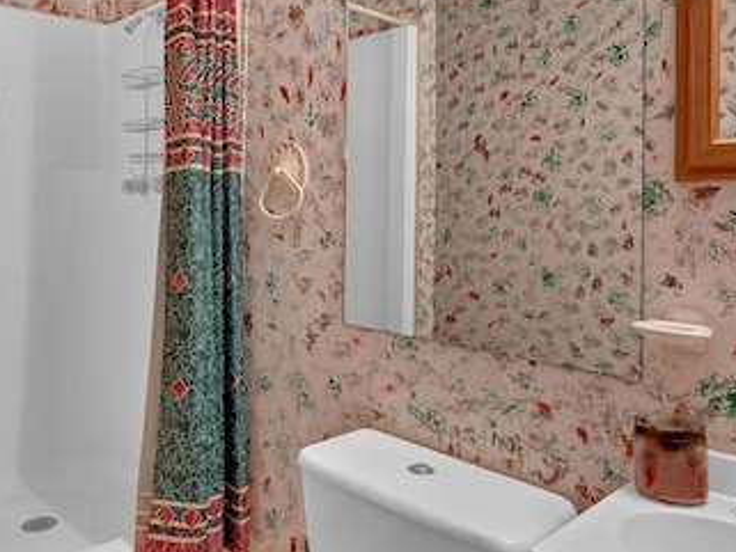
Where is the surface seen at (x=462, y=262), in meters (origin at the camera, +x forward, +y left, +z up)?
(1.57, -0.20, 0.04)

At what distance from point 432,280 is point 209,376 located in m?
0.73

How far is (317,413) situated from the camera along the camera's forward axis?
6.26 ft

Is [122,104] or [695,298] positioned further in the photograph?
[122,104]

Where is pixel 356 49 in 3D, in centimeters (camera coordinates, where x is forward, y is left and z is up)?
(172, 3, 57)

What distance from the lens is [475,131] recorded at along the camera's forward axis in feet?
4.98

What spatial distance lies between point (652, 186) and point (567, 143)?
0.18 metres

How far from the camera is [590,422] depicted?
1399mm

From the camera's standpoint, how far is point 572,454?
1426 millimetres

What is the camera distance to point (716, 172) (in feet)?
3.95

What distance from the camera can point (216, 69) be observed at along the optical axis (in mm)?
1947

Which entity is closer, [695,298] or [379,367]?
[695,298]

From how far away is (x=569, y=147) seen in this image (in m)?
1.38

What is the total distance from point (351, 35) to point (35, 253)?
1600 mm

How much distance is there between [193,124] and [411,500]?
115 cm

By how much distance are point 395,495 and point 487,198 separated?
2.05 ft

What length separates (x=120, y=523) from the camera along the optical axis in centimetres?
237

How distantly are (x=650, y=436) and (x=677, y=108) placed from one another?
0.54m

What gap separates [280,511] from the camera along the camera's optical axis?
201cm

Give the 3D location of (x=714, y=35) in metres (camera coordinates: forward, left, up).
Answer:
(1.18, -0.55, 0.39)

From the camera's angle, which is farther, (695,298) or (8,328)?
(8,328)

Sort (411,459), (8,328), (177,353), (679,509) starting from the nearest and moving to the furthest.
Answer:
(679,509) < (411,459) < (177,353) < (8,328)

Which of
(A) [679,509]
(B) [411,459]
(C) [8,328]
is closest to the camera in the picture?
(A) [679,509]
